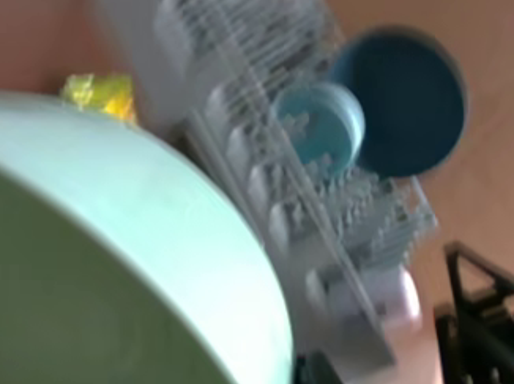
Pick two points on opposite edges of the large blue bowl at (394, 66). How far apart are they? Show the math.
True size ≈ 19.2 cm
Opposite edges: (378, 28), (428, 169)
Size in the image = √((428 - 378)² + (169 - 28)²) = 150 px
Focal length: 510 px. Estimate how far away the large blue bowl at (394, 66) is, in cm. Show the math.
Depth = focal length × true size / size in the image = 510 × 19.2 / 150 = 65.3 cm
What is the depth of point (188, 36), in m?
0.46
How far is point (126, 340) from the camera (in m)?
0.12
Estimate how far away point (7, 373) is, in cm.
12.1
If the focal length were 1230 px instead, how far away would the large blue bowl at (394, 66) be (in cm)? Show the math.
Depth = focal length × true size / size in the image = 1230 × 19.2 / 150 = 157.4 cm
